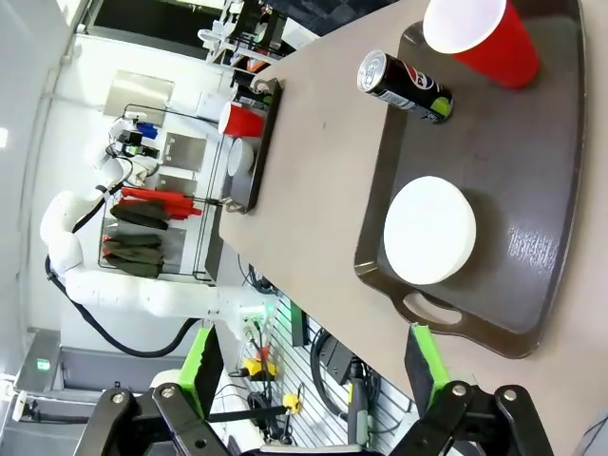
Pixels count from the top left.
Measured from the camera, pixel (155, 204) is 421 cm away.
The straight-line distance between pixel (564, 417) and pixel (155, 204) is 461 cm.
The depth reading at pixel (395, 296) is 41 cm.
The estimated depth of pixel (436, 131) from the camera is 41 cm.
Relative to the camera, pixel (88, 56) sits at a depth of 331 cm.
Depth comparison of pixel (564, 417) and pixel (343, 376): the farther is pixel (343, 376).
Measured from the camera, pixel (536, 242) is 28 cm away.
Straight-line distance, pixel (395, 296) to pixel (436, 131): 22 cm.
